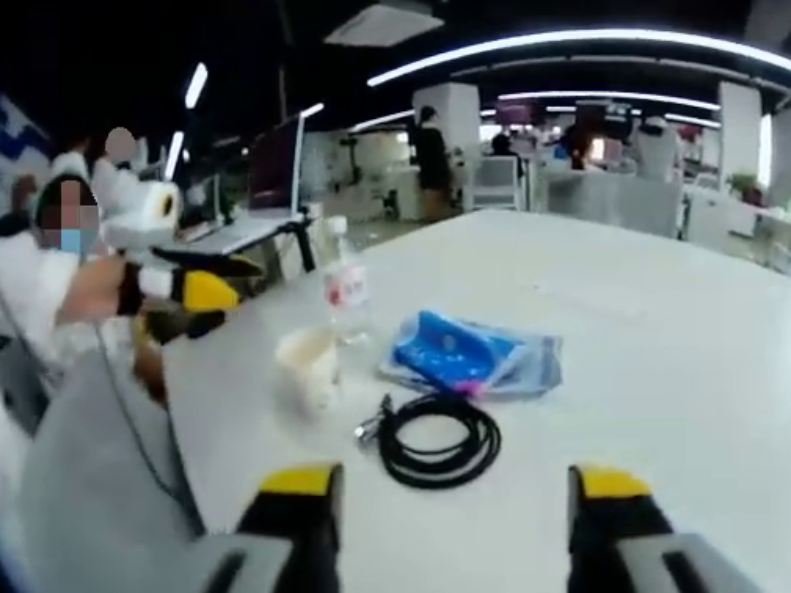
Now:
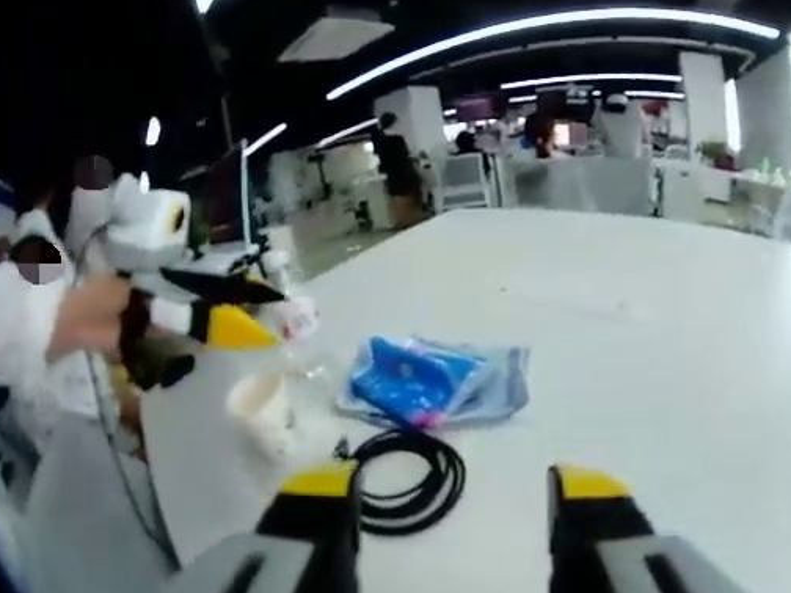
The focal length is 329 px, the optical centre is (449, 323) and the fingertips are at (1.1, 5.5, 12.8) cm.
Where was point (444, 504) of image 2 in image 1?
[480, 464]
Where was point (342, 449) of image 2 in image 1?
[387, 406]
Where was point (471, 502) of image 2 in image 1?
[505, 467]
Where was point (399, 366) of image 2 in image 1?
[444, 338]
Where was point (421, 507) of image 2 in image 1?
[458, 465]
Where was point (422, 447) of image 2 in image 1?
[462, 413]
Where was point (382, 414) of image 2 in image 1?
[423, 380]
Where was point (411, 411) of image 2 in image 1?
[454, 379]
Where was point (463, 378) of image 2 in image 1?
[505, 355]
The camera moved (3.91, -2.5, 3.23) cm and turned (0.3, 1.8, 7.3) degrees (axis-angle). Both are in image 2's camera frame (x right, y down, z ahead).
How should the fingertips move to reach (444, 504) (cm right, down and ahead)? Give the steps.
In image 1: (480, 464)
Lens distortion: too large to triangulate
Estimated depth: about 23.2 cm
Right of the camera: about -0.5 cm
Down from the camera: about 14.3 cm
From the fingertips = (right, down, depth) - fingertips = (-0.5, 14.3, 23.2) - (1.1, 5.5, 12.8) = (-1.6, 8.8, 10.4) cm
Between the fingers? no
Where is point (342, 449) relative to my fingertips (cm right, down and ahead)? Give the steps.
In image 1: (387, 406)
Lens distortion: too large to triangulate
Estimated depth: about 28.3 cm
Right of the camera: about -10.1 cm
Down from the camera: about 11.9 cm
From the fingertips = (right, down, depth) - fingertips = (-10.1, 11.9, 28.3) - (1.1, 5.5, 12.8) = (-11.2, 6.4, 15.5) cm
Between the fingers? no
